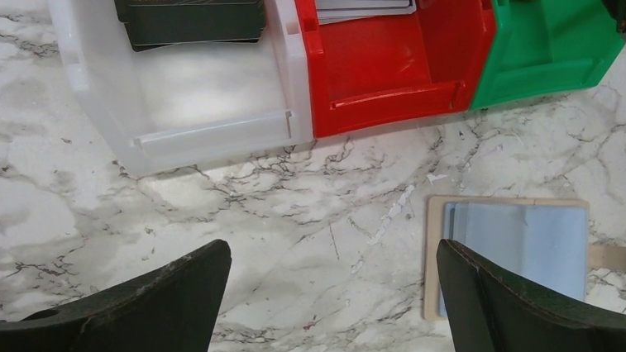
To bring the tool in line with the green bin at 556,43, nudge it right.
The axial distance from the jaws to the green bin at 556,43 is 22.3 centimetres.
